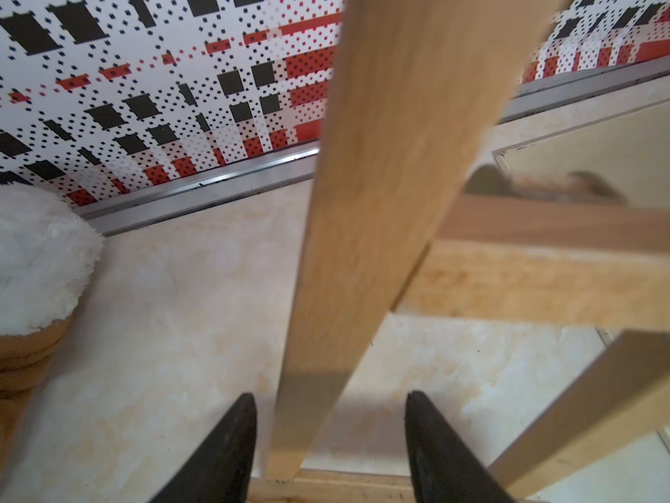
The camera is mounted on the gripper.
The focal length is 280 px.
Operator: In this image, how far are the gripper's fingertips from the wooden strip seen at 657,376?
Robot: 87 mm
